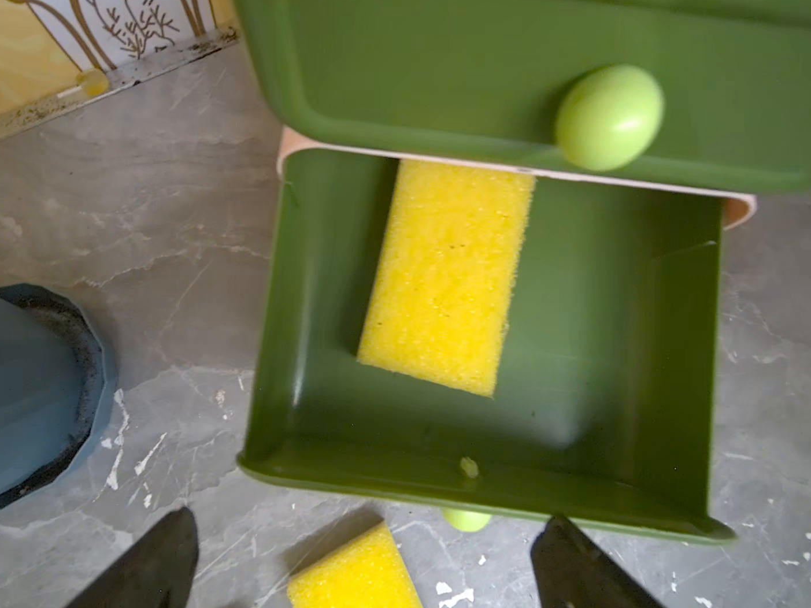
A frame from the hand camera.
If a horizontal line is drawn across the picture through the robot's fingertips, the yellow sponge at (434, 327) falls above it.
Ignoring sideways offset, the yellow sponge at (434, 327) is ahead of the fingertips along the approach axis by 0.106 m.
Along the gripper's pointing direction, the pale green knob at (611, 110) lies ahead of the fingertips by 0.045 m.
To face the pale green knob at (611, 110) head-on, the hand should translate 0.063 m right and 0.087 m up.
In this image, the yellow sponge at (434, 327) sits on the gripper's right.
